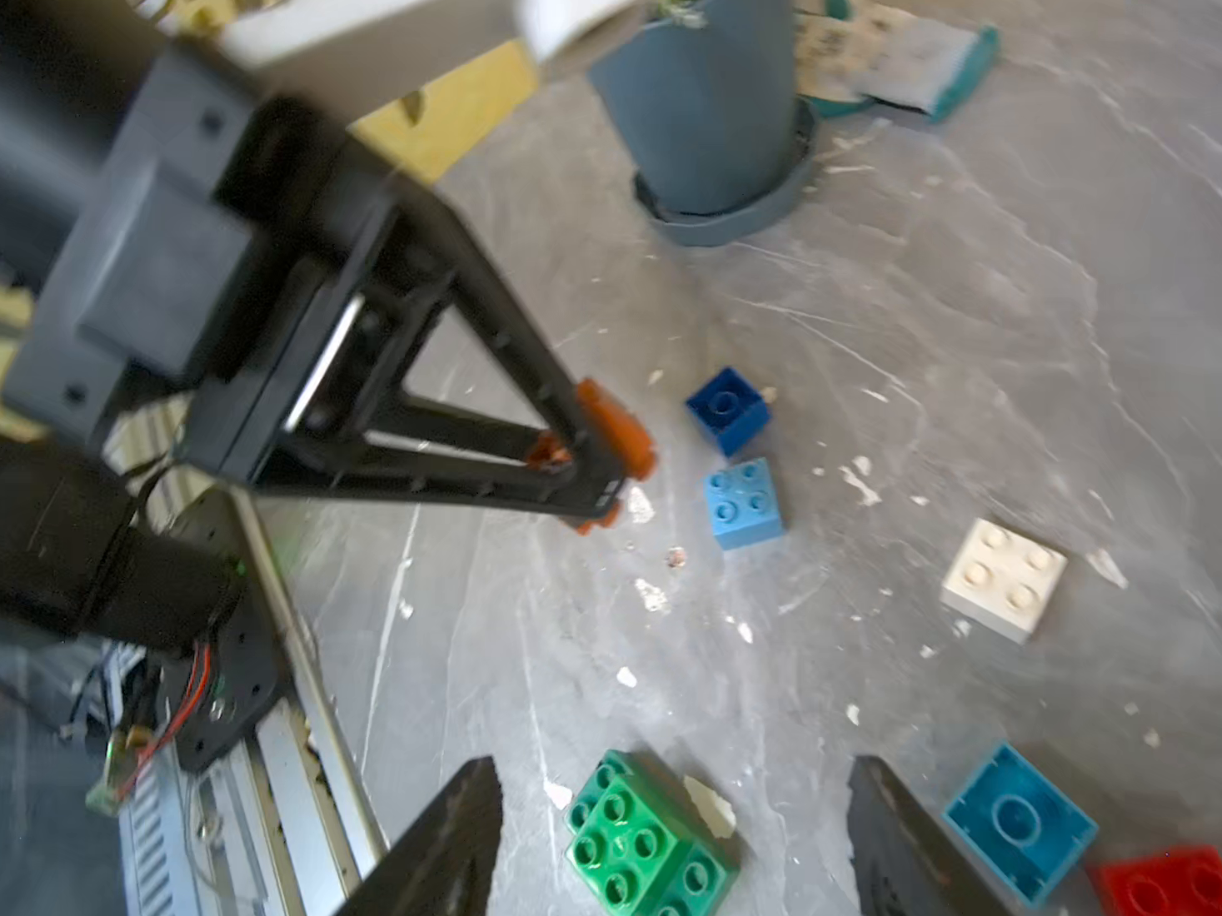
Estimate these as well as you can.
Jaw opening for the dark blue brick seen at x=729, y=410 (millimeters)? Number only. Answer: 33
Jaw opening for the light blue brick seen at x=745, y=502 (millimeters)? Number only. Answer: 33
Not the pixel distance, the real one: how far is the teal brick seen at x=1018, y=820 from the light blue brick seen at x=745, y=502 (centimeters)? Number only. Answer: 14.0
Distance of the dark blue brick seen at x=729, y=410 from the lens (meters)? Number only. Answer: 0.283
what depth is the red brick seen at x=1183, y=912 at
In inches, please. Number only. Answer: 6.2
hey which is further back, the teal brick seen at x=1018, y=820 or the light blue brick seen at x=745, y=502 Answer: light blue brick
